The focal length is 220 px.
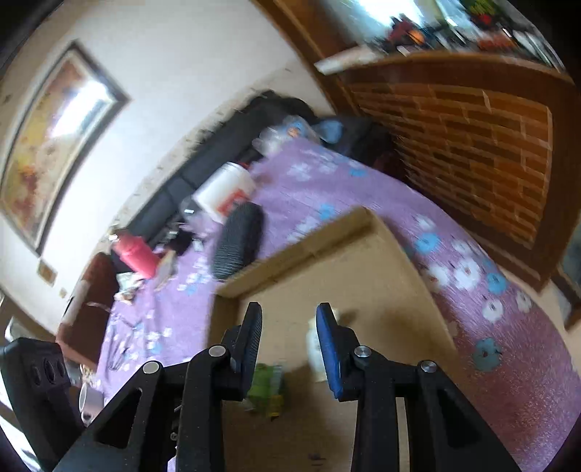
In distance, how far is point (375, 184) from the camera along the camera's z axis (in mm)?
269

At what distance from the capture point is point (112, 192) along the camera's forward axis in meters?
1.338

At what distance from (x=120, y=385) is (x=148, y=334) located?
0.172m

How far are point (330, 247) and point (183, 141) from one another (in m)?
1.581

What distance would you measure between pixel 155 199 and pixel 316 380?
1.616 meters

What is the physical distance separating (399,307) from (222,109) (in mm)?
1645

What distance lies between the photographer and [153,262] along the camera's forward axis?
54.5 cm

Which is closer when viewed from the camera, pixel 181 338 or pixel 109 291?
pixel 181 338

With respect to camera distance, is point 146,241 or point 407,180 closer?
point 407,180

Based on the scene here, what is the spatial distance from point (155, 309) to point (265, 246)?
1.003 ft

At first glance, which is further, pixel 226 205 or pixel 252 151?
pixel 252 151

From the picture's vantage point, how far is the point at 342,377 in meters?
0.071

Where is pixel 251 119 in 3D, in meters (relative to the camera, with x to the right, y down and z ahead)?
(-0.232, -0.838, 1.241)

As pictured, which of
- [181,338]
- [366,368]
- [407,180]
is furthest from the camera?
[407,180]

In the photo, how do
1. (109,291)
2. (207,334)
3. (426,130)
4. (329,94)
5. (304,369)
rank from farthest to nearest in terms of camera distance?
1. (109,291)
2. (329,94)
3. (426,130)
4. (207,334)
5. (304,369)

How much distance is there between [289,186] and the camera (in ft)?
1.277

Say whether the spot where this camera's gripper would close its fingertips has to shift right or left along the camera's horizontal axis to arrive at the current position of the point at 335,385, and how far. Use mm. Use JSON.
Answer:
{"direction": "right", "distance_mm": 17}

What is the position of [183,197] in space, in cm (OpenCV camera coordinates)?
(-68.6, -35.4, 133.9)

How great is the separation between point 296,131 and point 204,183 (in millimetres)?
705

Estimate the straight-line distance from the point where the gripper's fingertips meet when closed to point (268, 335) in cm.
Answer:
11.1

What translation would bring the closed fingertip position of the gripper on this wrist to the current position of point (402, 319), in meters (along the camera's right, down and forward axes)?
(0.090, 0.018, 0.024)

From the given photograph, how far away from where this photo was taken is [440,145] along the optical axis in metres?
0.613

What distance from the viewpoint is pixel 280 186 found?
1.348 ft

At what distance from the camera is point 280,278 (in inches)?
10.11

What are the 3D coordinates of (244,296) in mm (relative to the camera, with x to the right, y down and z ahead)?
(-54, 58, 273)

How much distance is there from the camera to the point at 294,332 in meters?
0.209

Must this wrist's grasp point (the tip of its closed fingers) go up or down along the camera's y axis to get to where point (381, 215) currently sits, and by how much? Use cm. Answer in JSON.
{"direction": "up", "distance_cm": 7.5}
